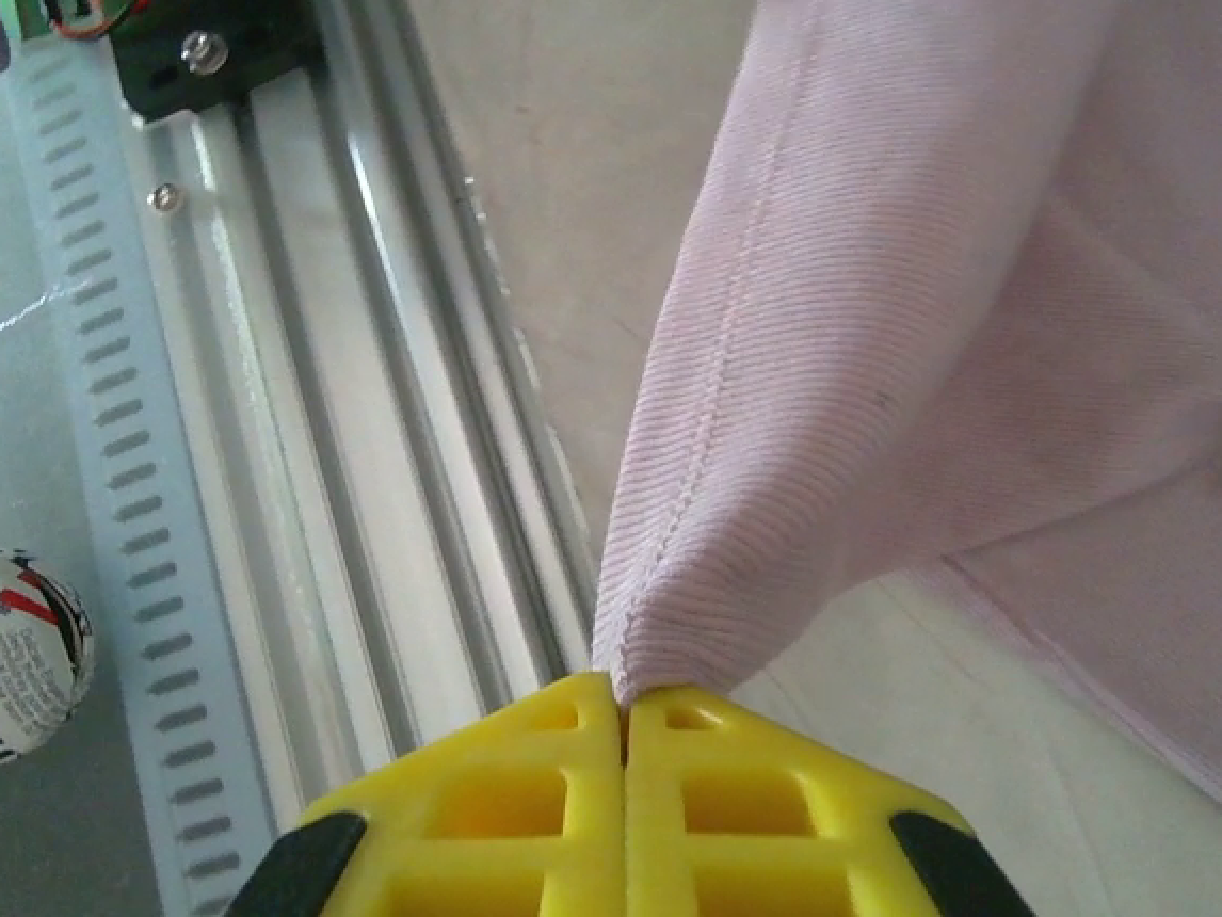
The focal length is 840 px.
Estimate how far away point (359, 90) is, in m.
0.272
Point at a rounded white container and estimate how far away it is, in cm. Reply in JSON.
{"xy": [3, 662], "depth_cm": 22.6}
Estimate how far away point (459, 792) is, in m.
0.070
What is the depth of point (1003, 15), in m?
0.169
